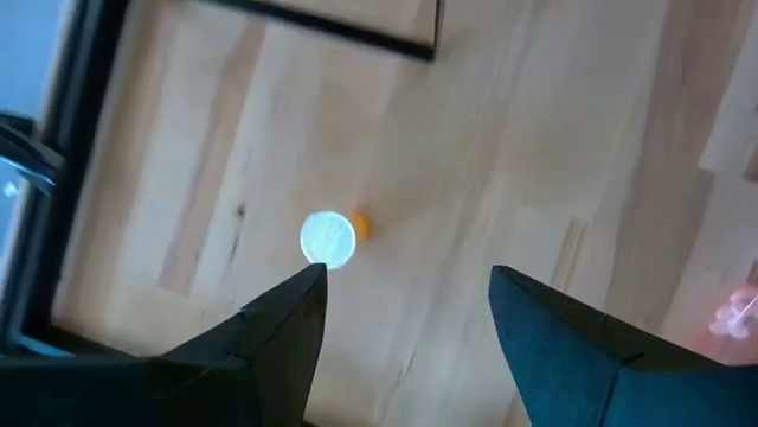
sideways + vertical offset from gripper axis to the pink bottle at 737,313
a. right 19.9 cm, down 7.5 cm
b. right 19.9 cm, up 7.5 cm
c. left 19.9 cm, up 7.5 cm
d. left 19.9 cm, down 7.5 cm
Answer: a
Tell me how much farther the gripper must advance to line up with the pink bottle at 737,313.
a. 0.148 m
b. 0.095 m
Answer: b
